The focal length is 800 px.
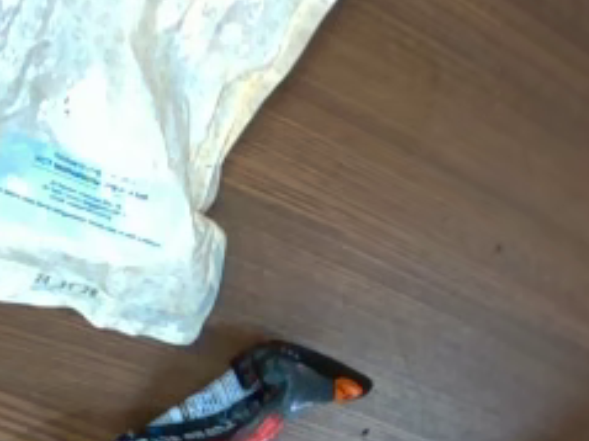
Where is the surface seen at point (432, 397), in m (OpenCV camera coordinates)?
(0.071, 0.094, 0.430)

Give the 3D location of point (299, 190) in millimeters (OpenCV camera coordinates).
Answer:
(1, -14, 388)

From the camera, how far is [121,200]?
0.31 m

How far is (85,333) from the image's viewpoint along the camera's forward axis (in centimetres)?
33.6

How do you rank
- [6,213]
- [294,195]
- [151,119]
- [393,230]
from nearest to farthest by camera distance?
[6,213], [151,119], [294,195], [393,230]

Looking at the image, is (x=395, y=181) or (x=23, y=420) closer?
(x=23, y=420)

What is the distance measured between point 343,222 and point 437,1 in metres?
0.13

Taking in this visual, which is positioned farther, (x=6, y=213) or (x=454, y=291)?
(x=454, y=291)

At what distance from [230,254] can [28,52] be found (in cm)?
12.9

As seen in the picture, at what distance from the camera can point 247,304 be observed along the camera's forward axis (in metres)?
0.38

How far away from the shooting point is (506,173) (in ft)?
1.48

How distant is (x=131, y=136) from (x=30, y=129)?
3.9cm

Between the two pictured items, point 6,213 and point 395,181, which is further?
point 395,181

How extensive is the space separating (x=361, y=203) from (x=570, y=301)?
6.03 inches

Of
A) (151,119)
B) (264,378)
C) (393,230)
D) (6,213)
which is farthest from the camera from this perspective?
(393,230)

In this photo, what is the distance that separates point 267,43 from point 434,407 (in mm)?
211

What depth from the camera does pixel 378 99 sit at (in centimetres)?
41.0

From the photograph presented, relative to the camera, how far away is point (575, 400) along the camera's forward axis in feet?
1.58

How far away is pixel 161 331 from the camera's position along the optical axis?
13.58 inches

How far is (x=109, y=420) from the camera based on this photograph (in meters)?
0.34

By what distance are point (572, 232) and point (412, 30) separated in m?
0.15

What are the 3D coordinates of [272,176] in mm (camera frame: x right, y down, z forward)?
(-12, -21, 381)

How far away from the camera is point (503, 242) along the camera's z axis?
452 mm
